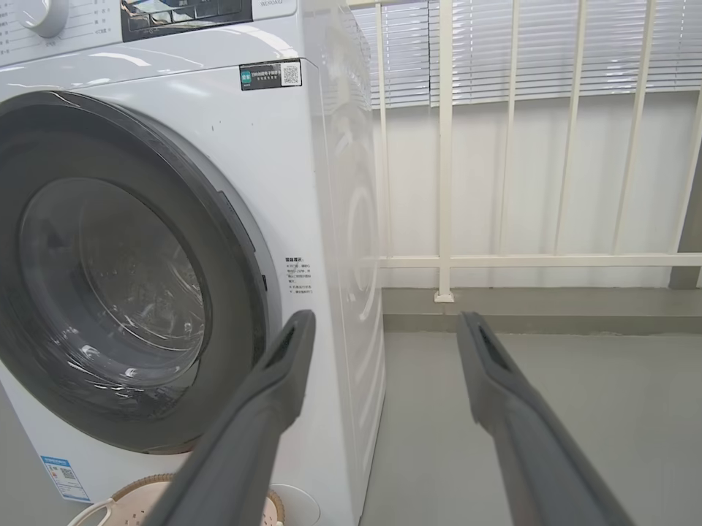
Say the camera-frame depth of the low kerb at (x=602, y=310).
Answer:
Close to 1.125 meters.
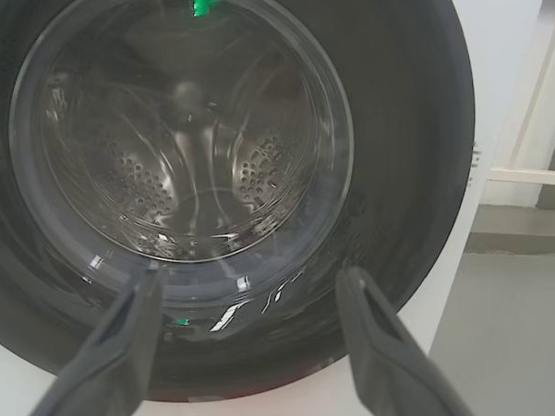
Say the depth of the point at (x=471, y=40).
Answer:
Close to 0.392 meters.
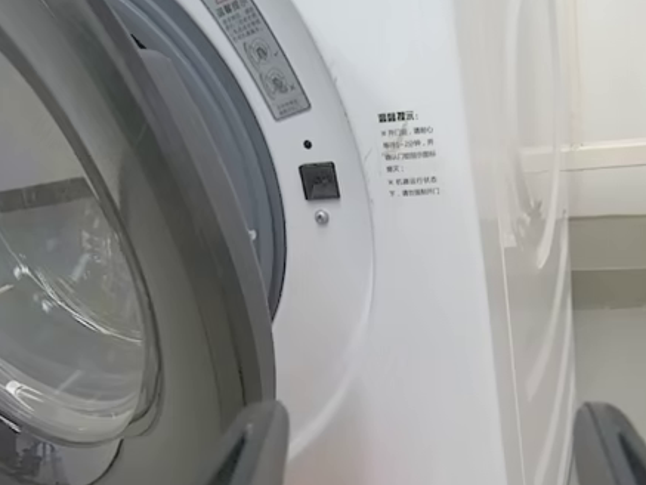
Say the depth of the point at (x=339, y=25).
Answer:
Close to 0.376 meters.
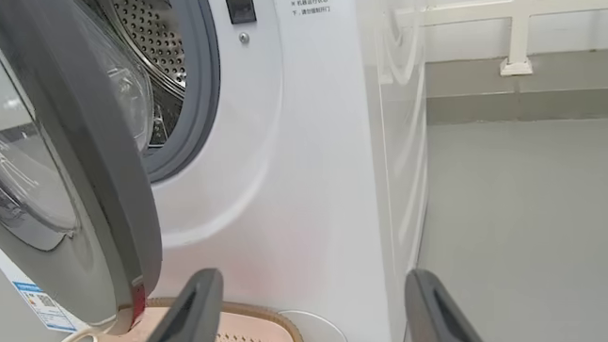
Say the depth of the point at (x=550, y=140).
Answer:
Close to 0.976 meters.
